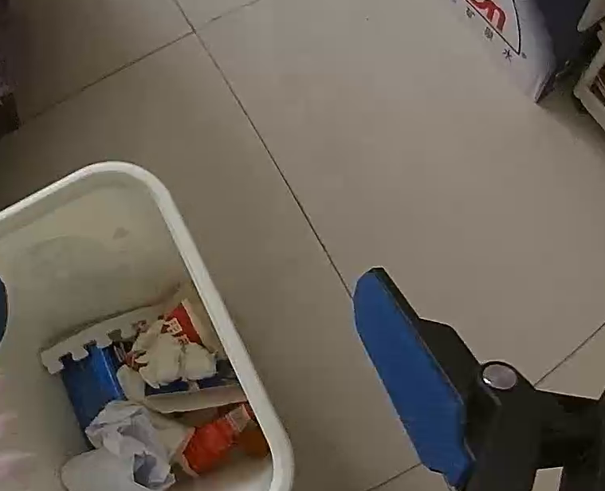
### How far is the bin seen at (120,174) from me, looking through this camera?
About 26.1 centimetres.

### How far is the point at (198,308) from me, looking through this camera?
About 44.9 centimetres.

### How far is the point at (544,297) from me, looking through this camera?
About 49.8 centimetres.

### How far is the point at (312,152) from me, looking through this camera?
About 55.2 centimetres.

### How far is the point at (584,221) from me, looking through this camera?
About 51.4 centimetres.

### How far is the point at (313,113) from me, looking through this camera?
About 56.5 centimetres.

